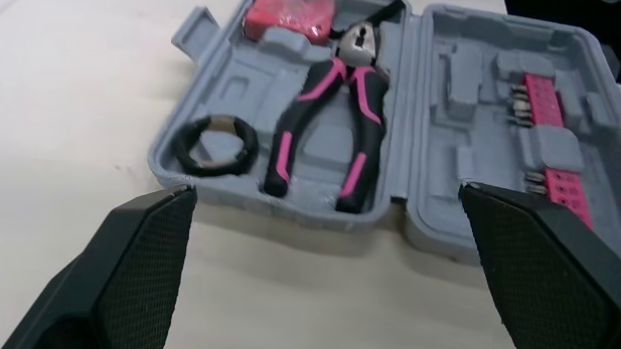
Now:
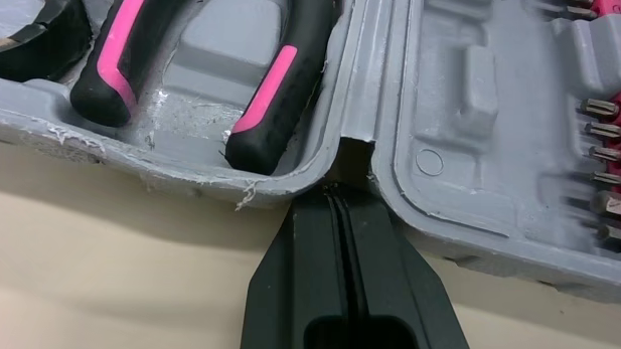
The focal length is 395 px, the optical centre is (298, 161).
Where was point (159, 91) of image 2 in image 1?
[293, 177]
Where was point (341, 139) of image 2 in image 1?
[391, 197]
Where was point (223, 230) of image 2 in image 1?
[334, 246]
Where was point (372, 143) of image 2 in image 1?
[406, 199]
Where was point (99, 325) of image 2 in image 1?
[278, 291]
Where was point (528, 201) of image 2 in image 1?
hidden
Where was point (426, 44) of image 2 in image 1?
[433, 146]
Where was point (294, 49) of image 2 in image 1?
[364, 154]
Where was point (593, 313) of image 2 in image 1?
hidden
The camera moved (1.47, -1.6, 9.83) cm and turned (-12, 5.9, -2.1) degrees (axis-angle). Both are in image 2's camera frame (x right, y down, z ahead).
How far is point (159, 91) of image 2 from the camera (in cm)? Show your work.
In image 1: (293, 177)
Lens distortion: small
Corrected for the turn = (293, 177) rotated by (12, -5.9, 2.1) degrees = (253, 92)
Disparity in x = 253 - 159 = 94 px
Pixels from centre = 253 - 298 = -45 px
Depth = (focal length · move right - pixels from centre · move ahead) / disparity = (395 · 1.47 - (-45) · 9.83) / 94 = (580.65 - (-442.35)) / 94 = 1023 / 94 = 10.9 cm
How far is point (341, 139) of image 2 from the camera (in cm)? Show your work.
In image 1: (391, 197)
Lens distortion: small
Corrected for the turn = (391, 197) rotated by (12, -5.9, 2.1) degrees = (349, 117)
Disparity in y = 117 - 139 = -22 px
Pixels from centre = 117 - 161 = -44 px
Depth = (focal length · move down - pixels from centre · move ahead) / disparity = (395 · (-1.6) - (-44) · 9.83) / (-22) = (-632 - (-432.52)) / (-22) = -199.48 / (-22) = 9.1 cm
